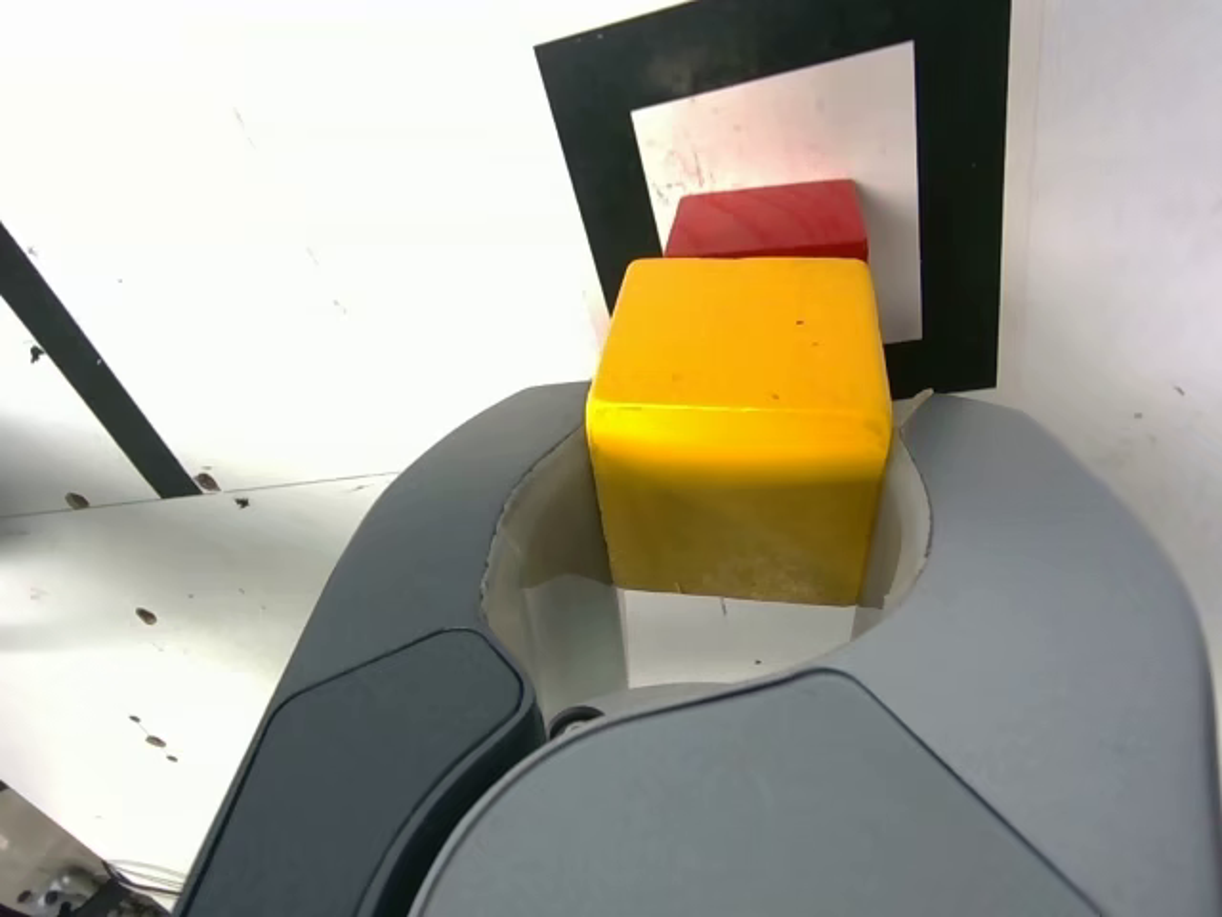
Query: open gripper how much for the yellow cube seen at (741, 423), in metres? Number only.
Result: 0.040
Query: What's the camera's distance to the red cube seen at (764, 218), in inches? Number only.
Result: 6.3
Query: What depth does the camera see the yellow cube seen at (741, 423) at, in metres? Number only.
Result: 0.096
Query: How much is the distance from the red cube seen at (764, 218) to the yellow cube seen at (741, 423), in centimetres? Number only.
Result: 8.1
